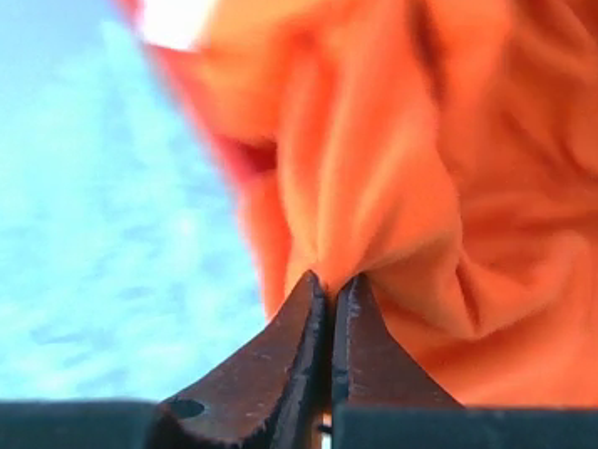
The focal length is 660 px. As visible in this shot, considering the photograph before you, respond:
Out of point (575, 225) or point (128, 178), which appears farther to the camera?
point (128, 178)

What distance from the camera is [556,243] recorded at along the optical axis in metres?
0.238

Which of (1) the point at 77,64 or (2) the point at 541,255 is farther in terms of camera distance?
(1) the point at 77,64

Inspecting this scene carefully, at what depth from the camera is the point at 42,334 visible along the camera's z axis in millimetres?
543

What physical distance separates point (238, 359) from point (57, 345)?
0.481 metres

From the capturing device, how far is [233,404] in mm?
77

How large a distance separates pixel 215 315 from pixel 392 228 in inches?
13.03

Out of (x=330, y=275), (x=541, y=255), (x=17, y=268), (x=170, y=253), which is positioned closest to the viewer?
(x=330, y=275)

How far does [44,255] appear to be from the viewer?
542mm

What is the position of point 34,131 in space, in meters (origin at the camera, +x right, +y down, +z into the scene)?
(-0.209, -0.074, 0.539)

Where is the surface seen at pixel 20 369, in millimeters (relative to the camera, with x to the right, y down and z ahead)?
(-224, 117, 555)

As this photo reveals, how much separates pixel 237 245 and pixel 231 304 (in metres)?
0.040

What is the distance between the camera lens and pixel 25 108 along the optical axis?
51.3 centimetres

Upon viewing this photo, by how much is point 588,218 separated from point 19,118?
0.429 metres

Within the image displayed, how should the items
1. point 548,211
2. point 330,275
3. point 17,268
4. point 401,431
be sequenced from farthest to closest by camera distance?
point 17,268 > point 548,211 > point 330,275 > point 401,431

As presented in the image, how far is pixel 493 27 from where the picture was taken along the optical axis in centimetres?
19.5

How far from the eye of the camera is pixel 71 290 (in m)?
0.527

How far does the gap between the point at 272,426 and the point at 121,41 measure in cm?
47.5

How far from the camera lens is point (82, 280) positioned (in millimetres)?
521

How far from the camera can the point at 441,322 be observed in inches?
6.65

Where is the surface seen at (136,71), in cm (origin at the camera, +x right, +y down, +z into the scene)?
(-11.9, -11.3, 49.4)

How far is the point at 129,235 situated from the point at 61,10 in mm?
162

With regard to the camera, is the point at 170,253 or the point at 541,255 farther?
the point at 170,253
